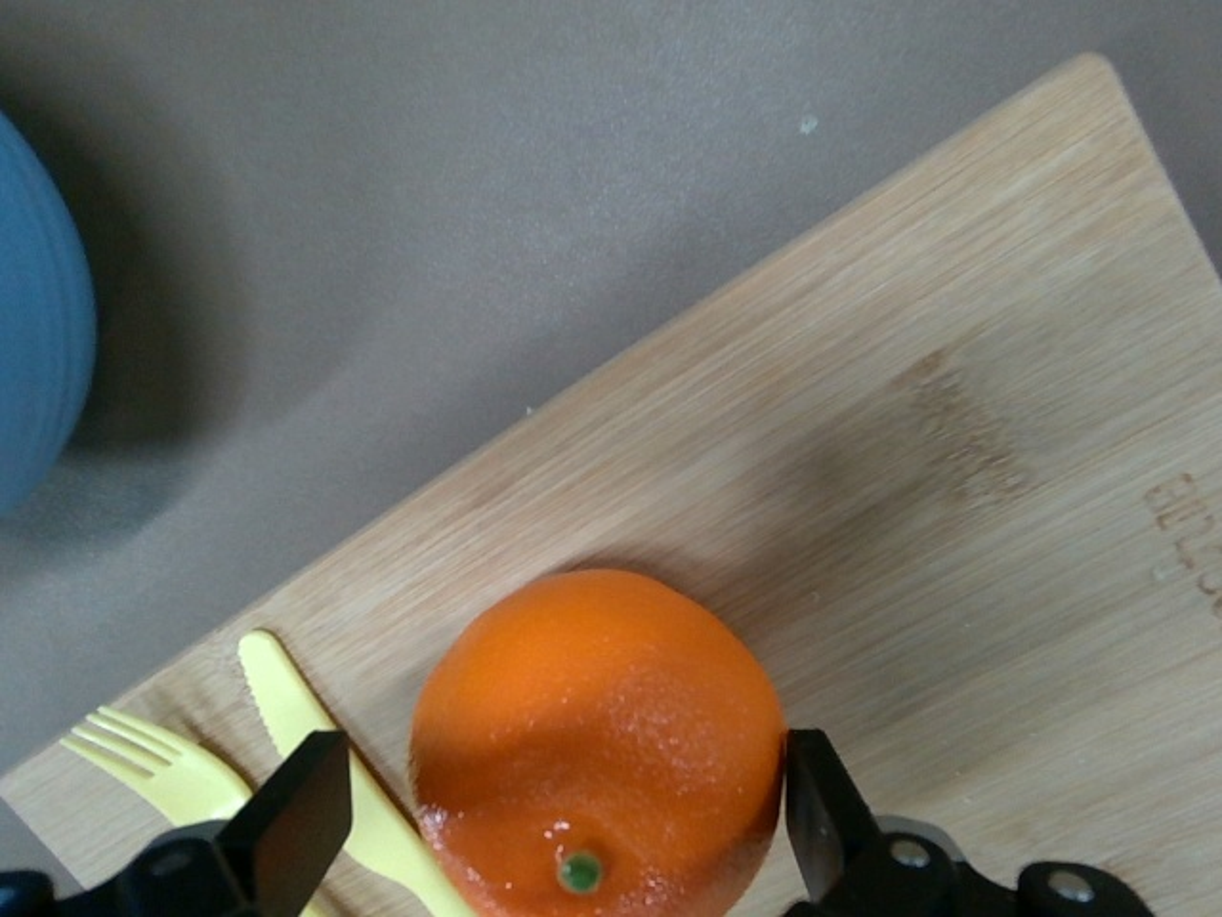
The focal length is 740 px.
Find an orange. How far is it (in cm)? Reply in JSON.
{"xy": [600, 726], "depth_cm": 12.9}
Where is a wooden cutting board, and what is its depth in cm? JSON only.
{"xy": [923, 453], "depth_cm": 16.2}
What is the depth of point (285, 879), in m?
0.12
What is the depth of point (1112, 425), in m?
0.16
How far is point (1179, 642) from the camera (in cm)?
16.6
